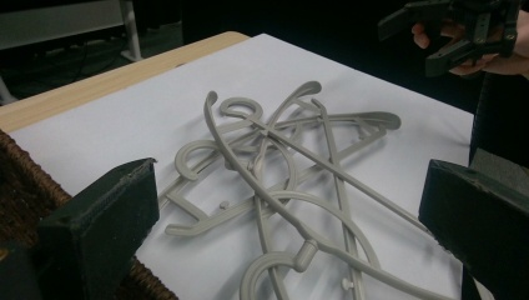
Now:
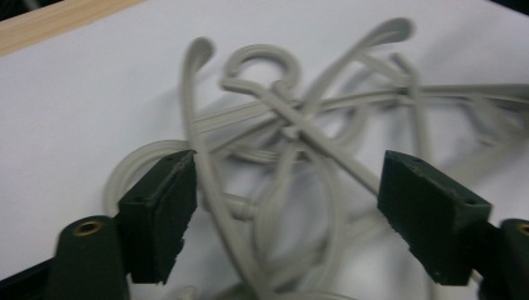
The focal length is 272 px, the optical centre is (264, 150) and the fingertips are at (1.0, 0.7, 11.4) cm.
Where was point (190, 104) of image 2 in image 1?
[213, 120]
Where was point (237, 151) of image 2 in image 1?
[236, 147]
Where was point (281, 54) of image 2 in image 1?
[249, 101]
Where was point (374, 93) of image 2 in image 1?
[304, 118]
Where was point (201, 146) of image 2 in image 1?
[223, 140]
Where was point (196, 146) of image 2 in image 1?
[221, 139]
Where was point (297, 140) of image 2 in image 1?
[267, 137]
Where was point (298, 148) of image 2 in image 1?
[269, 142]
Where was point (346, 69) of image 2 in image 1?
[288, 107]
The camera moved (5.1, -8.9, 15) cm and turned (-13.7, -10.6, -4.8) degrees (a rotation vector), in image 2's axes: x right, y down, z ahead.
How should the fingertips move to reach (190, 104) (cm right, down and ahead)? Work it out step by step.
Same point in image 1: (213, 120)
Lens distortion: small
Corrected for the turn = (213, 120) rotated by (13.7, 10.6, 4.8) degrees = (268, 50)
Disparity in x = 268 - 190 = 78 px
Pixels from centre = 268 - 264 = 4 px
Depth = (focal length * move right - pixels from centre * move ahead) / disparity = (272 * 5.1 - 4 * 15) / 78 = (1387.2 - 60) / 78 = 1327.2 / 78 = 17.0 cm
Right of the camera = (x - centre x) * depth / focal length = (190 - 264) * 17.0 / 272 = -4.6 cm
Down from the camera = (y - centre y) * depth / focal length = (104 - 150) * 17.0 / 272 = -2.9 cm
From the fingertips = (right, down, depth) - fingertips = (-4.6, -2.9, 17.0) - (1.0, 0.7, 11.4) = (-5.6, -3.6, 5.6) cm
Would the fingertips close on that exact spot? no
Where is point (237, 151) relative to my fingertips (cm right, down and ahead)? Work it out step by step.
Same point in image 1: (236, 147)
Lens distortion: small
Corrected for the turn = (236, 147) rotated by (13.7, 10.6, 4.8) degrees = (290, 80)
Disparity in y = 80 - 151 = -71 px
Pixels from centre = 80 - 150 = -70 px
Depth = (focal length * move down - pixels from centre * move ahead) / disparity = (272 * (-8.9) - (-70) * 15) / (-71) = (-2420.8 - (-1050)) / (-71) = -1370.8 / (-71) = 19.3 cm
Right of the camera = (x - centre x) * depth / focal length = (237 - 264) * 19.3 / 272 = -1.9 cm
Down from the camera = (y - centre y) * depth / focal length = (151 - 150) * 19.3 / 272 = 0.1 cm
From the fingertips = (right, down, depth) - fingertips = (-1.9, 0.1, 19.3) - (1.0, 0.7, 11.4) = (-2.9, -0.6, 7.9) cm
Would the fingertips close on that exact spot? no
